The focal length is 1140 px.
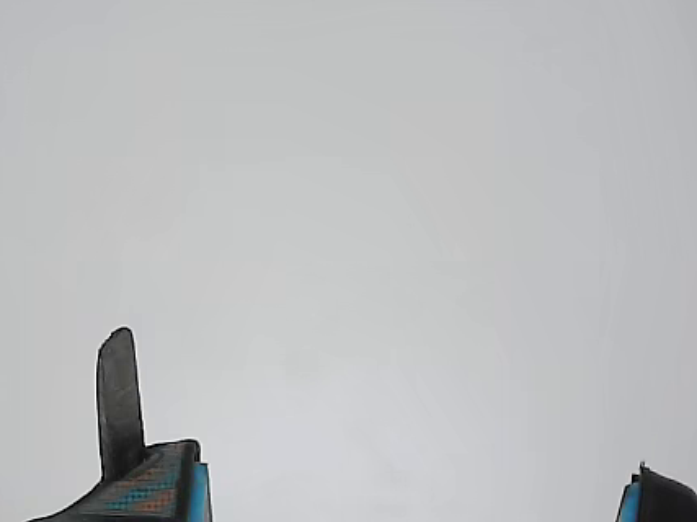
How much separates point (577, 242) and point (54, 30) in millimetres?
174

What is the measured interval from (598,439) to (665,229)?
6.7cm

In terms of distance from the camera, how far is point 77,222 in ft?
1.026

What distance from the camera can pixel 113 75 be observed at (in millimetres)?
335

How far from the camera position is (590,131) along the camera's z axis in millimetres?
327

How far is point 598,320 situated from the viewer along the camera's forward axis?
0.988 ft

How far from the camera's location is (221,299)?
0.303 meters

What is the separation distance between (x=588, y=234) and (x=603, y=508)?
3.11 inches

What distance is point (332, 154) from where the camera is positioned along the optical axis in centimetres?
32.3

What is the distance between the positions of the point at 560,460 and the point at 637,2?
0.156 meters

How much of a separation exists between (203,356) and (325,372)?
33 mm

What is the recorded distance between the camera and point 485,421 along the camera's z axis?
289 millimetres

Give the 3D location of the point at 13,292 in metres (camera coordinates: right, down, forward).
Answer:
(-0.093, 0.009, 0.303)

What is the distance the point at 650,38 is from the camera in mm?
342

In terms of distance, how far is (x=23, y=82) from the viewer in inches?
13.15

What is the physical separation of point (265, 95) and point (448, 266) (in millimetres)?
76

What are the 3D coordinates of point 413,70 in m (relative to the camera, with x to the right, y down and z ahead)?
(0.020, -0.057, 0.335)

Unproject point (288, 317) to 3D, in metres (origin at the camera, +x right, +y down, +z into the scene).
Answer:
(-0.016, 0.015, 0.301)
